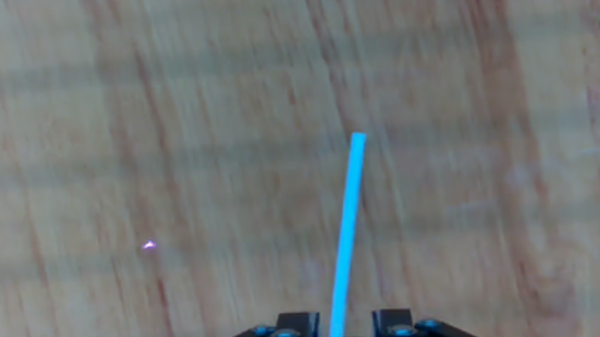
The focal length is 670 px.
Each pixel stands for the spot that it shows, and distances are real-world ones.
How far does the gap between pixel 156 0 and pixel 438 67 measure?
0.397 ft

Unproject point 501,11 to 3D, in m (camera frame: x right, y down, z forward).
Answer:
(0.084, -0.066, 0.274)

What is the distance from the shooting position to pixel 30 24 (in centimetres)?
28.8

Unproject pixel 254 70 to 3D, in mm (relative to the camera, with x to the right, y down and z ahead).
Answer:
(-19, -41, 284)

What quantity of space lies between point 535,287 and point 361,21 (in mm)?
137

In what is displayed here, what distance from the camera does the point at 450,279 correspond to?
28.9cm

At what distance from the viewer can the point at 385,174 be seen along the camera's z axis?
286 mm

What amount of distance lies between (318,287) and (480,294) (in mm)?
71

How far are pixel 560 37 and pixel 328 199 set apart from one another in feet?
0.391

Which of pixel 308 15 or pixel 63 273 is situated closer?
pixel 308 15

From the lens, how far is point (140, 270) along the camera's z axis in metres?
0.298

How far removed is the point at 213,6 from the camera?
282 millimetres

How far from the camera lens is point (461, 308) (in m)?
0.291

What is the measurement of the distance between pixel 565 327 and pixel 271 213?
13.8 cm

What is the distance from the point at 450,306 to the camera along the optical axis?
291 mm

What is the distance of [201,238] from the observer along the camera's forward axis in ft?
0.965

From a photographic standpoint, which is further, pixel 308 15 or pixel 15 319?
pixel 15 319

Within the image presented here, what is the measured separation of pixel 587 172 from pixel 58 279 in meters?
0.232

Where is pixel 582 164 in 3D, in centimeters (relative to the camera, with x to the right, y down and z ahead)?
(12.1, -0.2, 27.9)

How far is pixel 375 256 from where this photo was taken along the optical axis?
0.953ft

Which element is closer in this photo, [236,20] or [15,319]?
[236,20]
